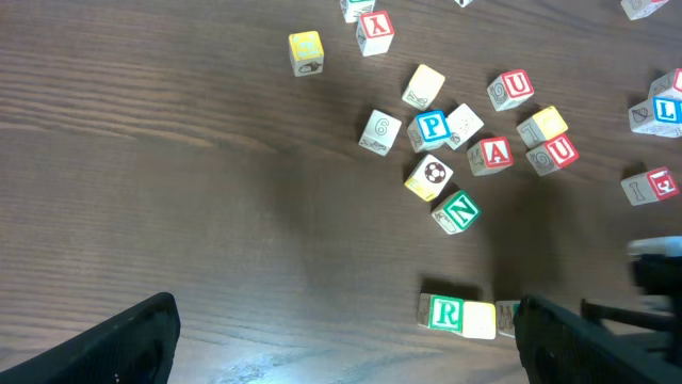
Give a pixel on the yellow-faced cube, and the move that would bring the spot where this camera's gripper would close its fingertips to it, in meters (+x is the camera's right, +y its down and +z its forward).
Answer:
(478,319), offset (0.119, 0.077, 0.206)

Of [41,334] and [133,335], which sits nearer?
[133,335]

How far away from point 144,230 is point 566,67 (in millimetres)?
496

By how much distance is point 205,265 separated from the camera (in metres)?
0.31

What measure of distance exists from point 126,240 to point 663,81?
1.988ft

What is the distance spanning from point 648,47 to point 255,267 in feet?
1.79

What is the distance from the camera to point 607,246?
36.6 cm

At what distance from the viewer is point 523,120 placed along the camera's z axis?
38.9 centimetres

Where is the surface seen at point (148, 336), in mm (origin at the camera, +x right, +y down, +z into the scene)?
(-46, 34, 82)

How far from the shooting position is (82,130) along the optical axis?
32.6 cm

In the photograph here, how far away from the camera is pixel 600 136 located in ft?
1.30

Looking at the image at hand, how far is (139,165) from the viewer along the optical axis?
325mm

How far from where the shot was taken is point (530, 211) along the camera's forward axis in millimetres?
364

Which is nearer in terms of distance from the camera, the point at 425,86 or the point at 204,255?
the point at 204,255

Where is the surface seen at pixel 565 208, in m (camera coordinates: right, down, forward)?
(0.238, 0.017, 0.369)

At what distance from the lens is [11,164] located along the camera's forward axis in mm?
312

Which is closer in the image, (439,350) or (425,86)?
(439,350)

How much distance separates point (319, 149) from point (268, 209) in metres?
0.08
